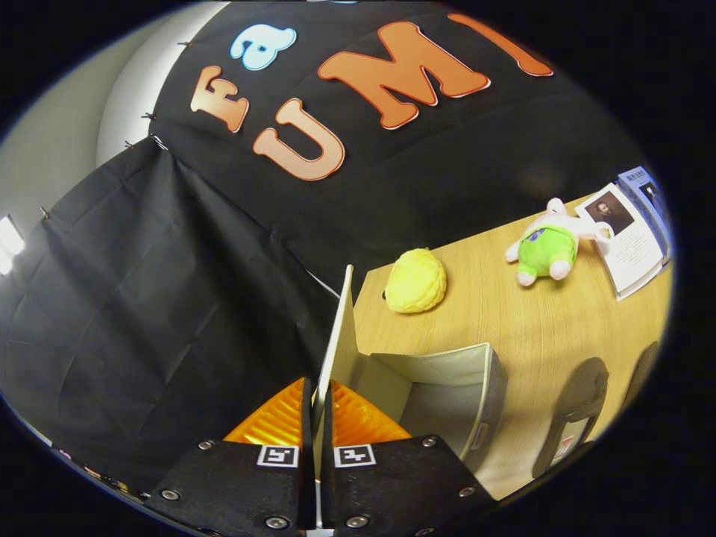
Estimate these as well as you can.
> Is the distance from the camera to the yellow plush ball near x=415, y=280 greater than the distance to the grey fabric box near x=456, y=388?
Yes
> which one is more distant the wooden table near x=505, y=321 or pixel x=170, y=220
Pixel x=170, y=220
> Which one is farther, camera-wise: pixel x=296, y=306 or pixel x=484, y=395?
Pixel x=296, y=306
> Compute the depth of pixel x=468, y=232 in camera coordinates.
28.9 in
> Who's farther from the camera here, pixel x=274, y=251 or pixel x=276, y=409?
Pixel x=274, y=251
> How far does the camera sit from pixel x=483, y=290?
19.9 in
